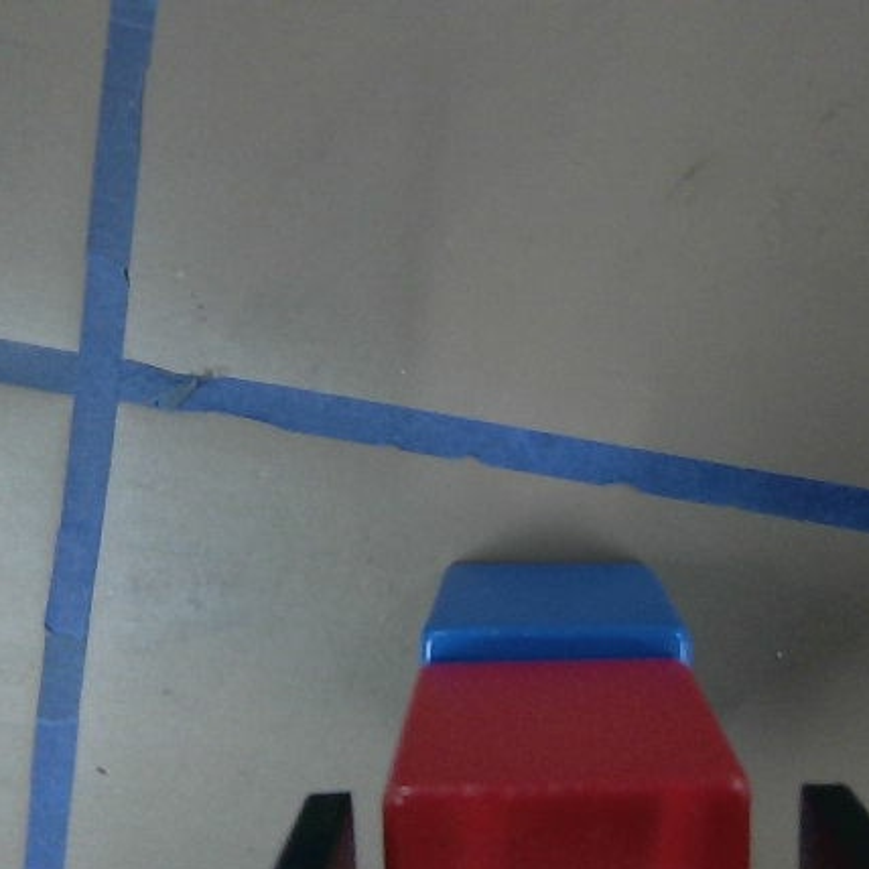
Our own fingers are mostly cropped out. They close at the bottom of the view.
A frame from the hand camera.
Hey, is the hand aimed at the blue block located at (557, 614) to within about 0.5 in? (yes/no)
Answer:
no
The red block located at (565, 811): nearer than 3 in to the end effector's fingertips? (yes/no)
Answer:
yes
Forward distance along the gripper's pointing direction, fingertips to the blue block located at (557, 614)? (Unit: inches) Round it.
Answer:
Along the gripper's pointing direction, the blue block located at (557, 614) lies ahead of the fingertips by 1 in.
